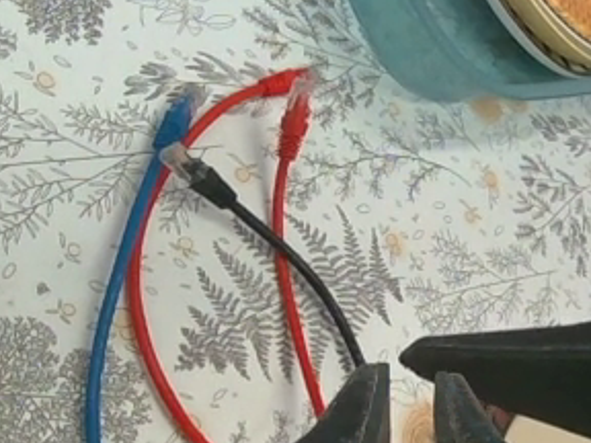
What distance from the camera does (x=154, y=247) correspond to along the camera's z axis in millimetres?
410

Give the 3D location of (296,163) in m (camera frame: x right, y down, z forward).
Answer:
(0.002, -0.033, 0.477)

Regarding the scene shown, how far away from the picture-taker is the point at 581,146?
2.153 feet

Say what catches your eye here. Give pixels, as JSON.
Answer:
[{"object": "black cable", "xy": [282, 251]}, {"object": "blue cable", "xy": [95, 388]}]

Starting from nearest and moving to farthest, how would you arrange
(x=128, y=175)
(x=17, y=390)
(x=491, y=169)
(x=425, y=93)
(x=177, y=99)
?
(x=17, y=390) → (x=128, y=175) → (x=177, y=99) → (x=425, y=93) → (x=491, y=169)

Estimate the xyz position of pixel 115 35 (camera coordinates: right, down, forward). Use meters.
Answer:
(-0.089, -0.093, 0.436)

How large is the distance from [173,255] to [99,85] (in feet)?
0.30

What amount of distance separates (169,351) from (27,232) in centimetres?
8.3

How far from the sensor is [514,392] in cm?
18.3

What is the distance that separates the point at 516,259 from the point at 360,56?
17.8cm

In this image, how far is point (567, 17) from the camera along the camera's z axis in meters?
0.58

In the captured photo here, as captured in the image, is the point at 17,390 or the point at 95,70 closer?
the point at 17,390

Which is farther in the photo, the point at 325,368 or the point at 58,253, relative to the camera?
the point at 325,368

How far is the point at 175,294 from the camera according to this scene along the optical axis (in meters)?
0.41

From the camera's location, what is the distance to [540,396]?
18.1 cm

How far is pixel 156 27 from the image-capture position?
0.45 meters

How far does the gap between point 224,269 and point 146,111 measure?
0.09 meters

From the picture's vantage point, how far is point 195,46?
462 millimetres
